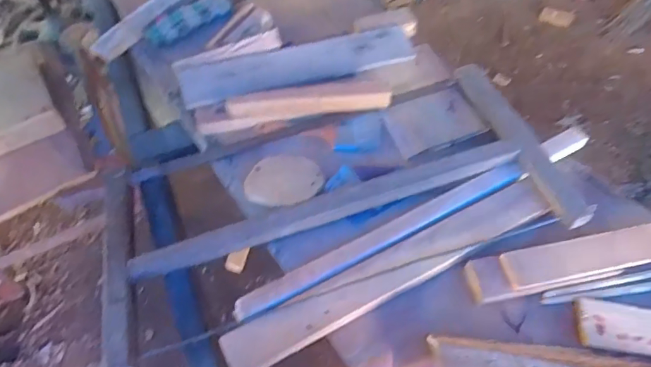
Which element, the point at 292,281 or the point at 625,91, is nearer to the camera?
the point at 292,281

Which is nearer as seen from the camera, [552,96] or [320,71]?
[320,71]

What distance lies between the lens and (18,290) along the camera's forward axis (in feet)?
4.34

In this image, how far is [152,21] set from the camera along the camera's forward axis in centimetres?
80.2

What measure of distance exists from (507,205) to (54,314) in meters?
1.25

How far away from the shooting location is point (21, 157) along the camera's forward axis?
102.8 cm

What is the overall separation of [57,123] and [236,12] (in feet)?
1.75

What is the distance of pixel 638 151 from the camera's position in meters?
1.54

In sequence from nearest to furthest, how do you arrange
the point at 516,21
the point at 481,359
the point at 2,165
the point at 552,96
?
the point at 481,359, the point at 2,165, the point at 552,96, the point at 516,21

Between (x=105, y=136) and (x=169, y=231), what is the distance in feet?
1.78

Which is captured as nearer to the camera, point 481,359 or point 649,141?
point 481,359

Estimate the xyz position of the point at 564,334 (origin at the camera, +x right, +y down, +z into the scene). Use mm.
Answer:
(275, 174, 531)

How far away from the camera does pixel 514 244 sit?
56.9cm

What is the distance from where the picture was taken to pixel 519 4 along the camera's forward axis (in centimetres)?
192.6

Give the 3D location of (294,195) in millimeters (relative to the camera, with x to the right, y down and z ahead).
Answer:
(-42, 16, 627)

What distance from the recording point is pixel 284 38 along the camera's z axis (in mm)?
805

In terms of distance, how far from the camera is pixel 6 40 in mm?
2234

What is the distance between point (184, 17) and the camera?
81.7 centimetres

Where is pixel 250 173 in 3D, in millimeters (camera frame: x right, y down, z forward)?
(-107, -15, 660)

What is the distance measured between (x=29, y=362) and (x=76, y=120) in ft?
2.14

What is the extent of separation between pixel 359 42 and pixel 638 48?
1.61 meters

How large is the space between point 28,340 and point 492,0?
1984 mm

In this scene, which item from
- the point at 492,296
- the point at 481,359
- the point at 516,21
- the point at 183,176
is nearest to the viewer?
the point at 481,359
